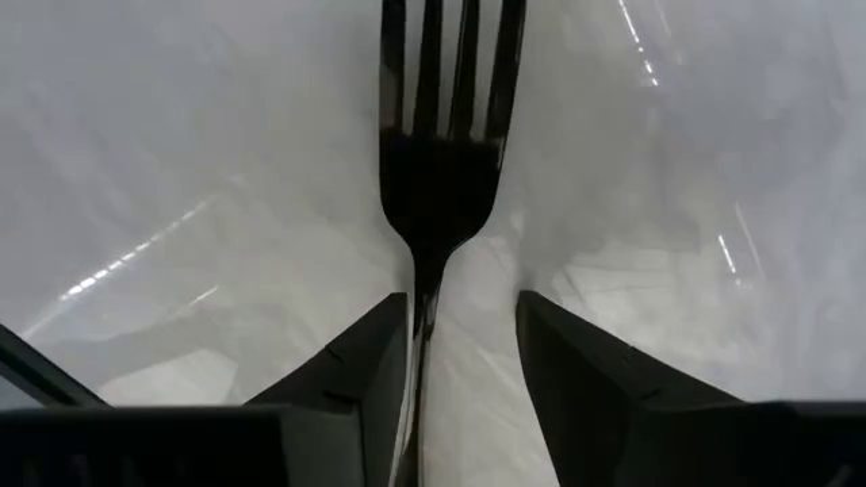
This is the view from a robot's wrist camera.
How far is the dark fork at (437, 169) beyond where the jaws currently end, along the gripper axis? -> 6 millimetres.
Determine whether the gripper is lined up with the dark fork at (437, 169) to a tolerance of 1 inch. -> No.
